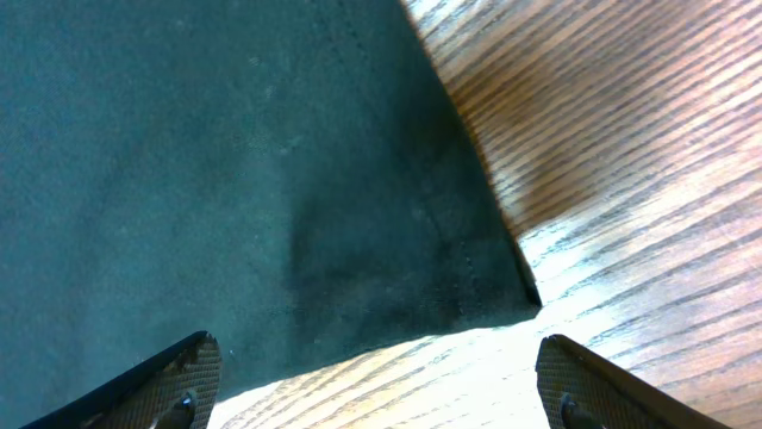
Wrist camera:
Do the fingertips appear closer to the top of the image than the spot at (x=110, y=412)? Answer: yes
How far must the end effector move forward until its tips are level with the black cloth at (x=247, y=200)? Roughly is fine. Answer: 0.05 m
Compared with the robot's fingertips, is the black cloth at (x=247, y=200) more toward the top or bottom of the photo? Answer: top
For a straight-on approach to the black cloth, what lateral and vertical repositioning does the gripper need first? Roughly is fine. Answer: 0.05 m to the left, 0.02 m up
